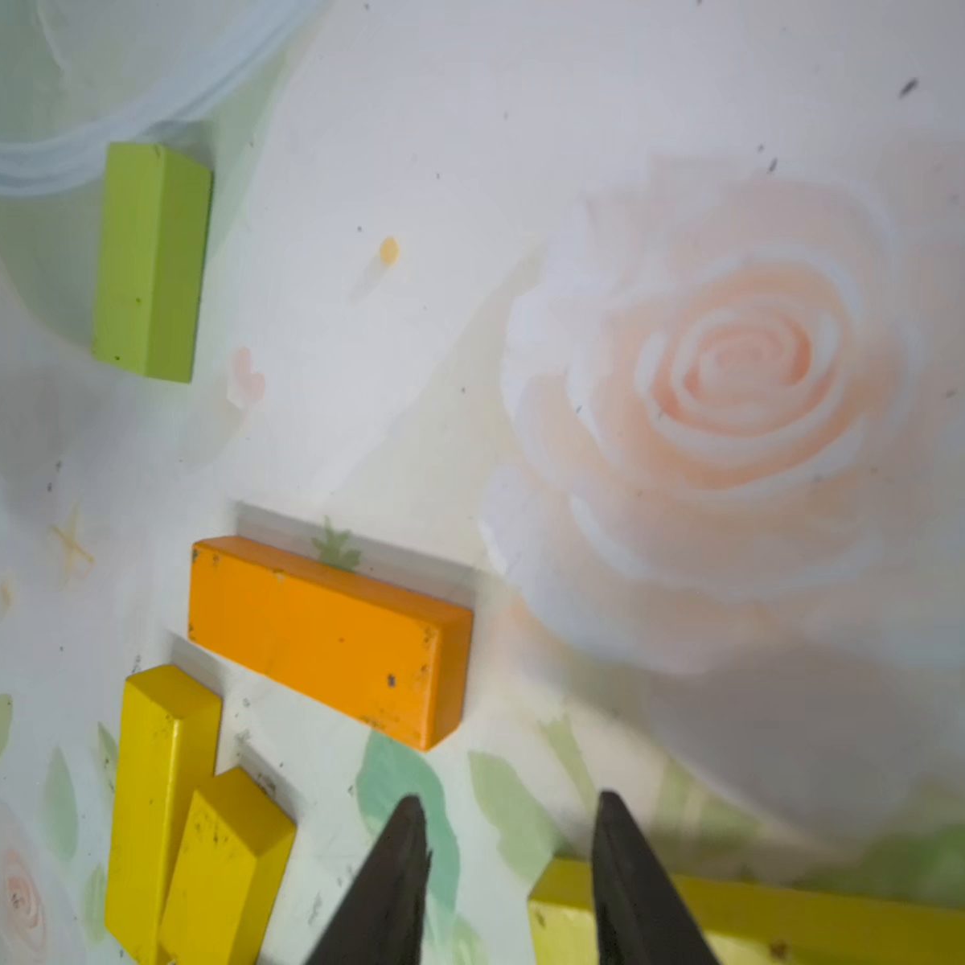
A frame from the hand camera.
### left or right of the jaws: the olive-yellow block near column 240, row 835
I'm going with left.

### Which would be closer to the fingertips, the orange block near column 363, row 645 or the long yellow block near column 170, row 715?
The closer one is the orange block.

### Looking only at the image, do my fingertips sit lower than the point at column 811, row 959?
No.

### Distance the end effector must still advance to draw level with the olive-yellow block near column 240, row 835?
About 36 mm.

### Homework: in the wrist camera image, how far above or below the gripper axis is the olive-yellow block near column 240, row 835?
About 63 mm down.

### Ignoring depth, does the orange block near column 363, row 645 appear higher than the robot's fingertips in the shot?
Yes.

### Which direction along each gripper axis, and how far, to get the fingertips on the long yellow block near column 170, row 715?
Go 104 mm left, 41 mm down and 57 mm forward.

